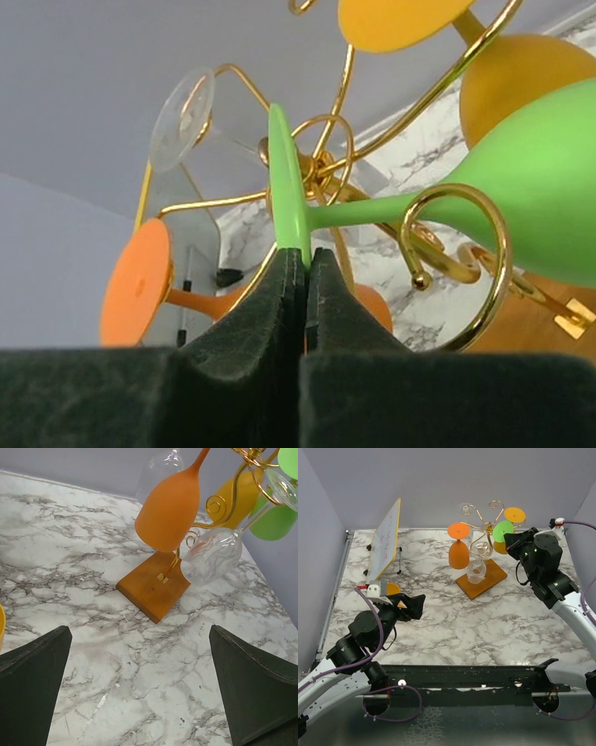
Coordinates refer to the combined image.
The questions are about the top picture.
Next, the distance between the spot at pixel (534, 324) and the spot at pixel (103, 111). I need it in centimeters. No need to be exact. about 59 centimeters
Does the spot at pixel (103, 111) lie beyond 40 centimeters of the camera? yes
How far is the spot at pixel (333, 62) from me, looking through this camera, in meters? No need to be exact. about 0.61 meters
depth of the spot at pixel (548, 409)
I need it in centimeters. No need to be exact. about 3 centimeters
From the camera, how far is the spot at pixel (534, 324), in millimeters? about 426 millimeters
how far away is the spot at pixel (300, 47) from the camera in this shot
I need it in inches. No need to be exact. about 23 inches
